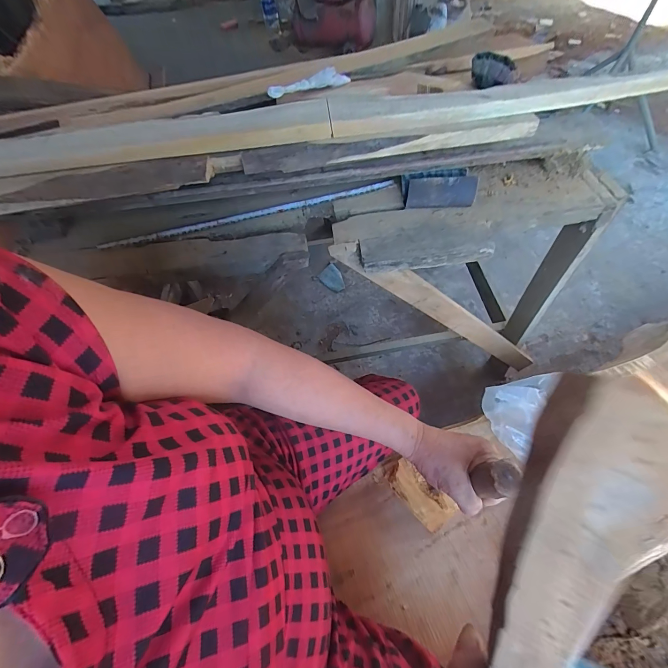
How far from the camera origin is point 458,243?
1.578 ft

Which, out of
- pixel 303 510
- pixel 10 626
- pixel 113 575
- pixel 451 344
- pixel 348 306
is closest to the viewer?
pixel 10 626

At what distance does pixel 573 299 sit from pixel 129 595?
4.618ft

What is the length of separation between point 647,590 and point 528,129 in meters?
0.67

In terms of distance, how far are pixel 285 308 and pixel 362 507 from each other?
827 mm

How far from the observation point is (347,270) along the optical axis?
1.34m

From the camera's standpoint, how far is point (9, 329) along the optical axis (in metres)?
0.14

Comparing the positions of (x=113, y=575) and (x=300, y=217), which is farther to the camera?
(x=300, y=217)

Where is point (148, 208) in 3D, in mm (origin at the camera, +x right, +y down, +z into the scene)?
(-296, -200, 527)

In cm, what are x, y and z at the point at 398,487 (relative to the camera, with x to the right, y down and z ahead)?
(9.7, 23.4, 50.2)

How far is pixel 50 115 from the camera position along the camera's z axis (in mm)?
554

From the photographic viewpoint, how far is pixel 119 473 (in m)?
0.16

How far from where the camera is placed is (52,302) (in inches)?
6.52

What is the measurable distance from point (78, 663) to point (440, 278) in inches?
51.26

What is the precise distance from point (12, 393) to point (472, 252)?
0.49m

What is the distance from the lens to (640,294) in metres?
1.17

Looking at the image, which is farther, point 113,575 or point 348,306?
point 348,306

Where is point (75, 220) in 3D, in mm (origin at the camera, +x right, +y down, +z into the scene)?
(-403, -176, 514)

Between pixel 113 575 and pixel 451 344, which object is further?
pixel 451 344

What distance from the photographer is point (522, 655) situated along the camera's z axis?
184 millimetres

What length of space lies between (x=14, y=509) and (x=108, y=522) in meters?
0.04

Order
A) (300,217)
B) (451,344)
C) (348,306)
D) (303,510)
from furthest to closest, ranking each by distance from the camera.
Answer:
1. (348,306)
2. (451,344)
3. (300,217)
4. (303,510)

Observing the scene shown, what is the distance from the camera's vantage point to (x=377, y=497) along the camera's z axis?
527 millimetres
